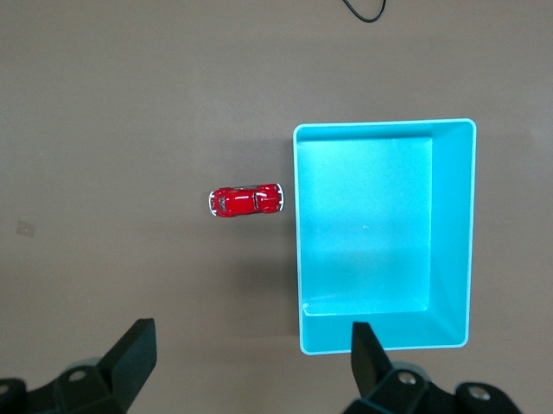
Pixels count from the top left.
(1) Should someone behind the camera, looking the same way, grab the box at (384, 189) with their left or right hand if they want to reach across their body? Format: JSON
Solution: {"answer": "left"}
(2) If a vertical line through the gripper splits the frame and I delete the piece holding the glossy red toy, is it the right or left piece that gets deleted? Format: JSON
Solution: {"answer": "left"}
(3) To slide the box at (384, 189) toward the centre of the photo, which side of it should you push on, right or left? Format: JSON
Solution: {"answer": "right"}
